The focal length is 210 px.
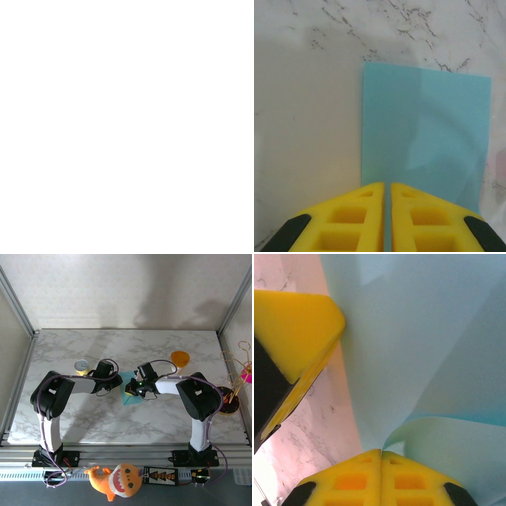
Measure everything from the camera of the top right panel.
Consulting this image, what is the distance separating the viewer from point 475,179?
14.3cm

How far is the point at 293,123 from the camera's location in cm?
7.0

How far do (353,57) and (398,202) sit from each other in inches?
2.13

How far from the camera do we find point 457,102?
121 millimetres

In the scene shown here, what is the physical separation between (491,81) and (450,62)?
4.8cm

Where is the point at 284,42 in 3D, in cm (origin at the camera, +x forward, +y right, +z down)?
(6.5, -2.9, -2.5)

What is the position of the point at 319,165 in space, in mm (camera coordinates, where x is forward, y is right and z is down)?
(76, -21, 14)

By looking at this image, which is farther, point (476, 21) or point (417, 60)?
point (476, 21)

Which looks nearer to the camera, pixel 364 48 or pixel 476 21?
pixel 364 48

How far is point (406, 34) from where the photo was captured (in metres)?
0.094

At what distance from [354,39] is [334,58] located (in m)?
0.011

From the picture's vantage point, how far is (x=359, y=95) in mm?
83

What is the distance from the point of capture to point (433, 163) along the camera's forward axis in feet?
0.372

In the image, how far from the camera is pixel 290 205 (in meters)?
0.072

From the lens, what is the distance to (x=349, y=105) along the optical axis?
0.081 m

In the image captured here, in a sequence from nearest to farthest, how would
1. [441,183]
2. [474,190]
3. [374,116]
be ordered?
[374,116] → [441,183] → [474,190]

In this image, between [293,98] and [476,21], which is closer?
[293,98]

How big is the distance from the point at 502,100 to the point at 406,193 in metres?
0.119

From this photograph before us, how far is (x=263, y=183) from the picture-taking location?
0.066 m

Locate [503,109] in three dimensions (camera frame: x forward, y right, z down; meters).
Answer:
(0.159, 0.094, -0.012)

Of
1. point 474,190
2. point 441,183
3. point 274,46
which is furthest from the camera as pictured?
point 474,190

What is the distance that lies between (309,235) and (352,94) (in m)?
0.049
